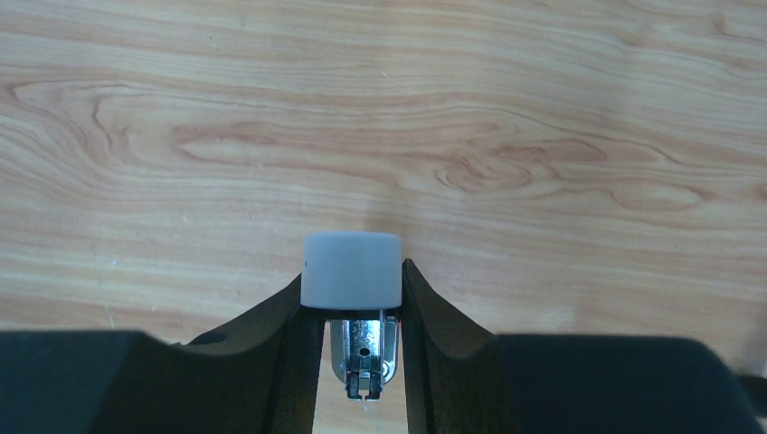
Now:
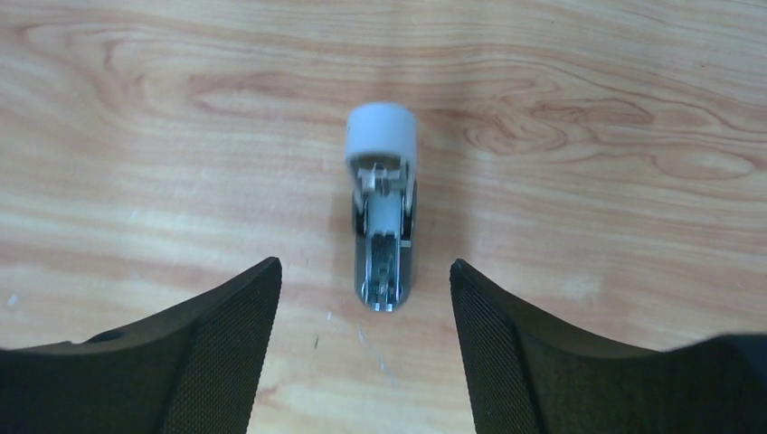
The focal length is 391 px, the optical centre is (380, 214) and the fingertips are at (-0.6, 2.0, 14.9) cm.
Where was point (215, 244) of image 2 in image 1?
[195, 289]
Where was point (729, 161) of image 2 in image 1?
[678, 193]
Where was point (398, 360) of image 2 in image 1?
[382, 409]
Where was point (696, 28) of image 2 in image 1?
[635, 77]
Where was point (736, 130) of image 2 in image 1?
[680, 165]
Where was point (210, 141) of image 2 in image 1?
[192, 188]
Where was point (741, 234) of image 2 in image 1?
[698, 260]
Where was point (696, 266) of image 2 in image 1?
[662, 292]
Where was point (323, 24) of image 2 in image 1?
[300, 78]
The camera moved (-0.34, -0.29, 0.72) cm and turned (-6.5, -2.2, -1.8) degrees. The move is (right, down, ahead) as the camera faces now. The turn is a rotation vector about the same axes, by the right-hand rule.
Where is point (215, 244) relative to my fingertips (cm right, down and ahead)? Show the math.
Match in image 1: (195, 289)
Lens distortion: small
Without the rotation = (195, 289) rotated by (6.5, 2.2, 1.8) degrees = (214, 238)
Shift in y = 238 − 244 = -6 px, too small to triangulate
Depth ≈ 19.6 cm
Right of the camera = (x − centre x) × depth / focal length = (215 − 380) × 19.6 / 391 = -8.3 cm
Down from the camera = (y − centre y) × depth / focal length = (244 − 214) × 19.6 / 391 = 1.5 cm
Offset = (right, down, depth) − fingertips = (-8.3, 1.5, 19.6) − (-0.6, 2.0, 14.9) = (-7.7, -0.5, 4.7) cm
Between the fingers? no
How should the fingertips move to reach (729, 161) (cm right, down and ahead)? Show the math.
Match in image 1: (678, 193)
Lens distortion: small
Without the rotation = (678, 193) rotated by (6.5, 2.2, 1.8) degrees = (707, 157)
Shift in x = 707 − 729 = -22 px
Pixels from centre = 707 − 380 = 327 px
Depth = (focal length × move right − pixels from centre × move ahead) / shift = (391 × (-0.34) − 327 × 0.72) / (-22) = (-132.94 − 235.44) / (-22) = -368.38 / (-22) = 16.7 cm
Right of the camera ≈ 15.1 cm
Down from the camera ≈ -2.3 cm
Offset = (right, down, depth) − fingertips = (15.1, -2.3, 16.7) − (-0.6, 2.0, 14.9) = (15.7, -4.3, 1.8) cm
Between the fingers? no
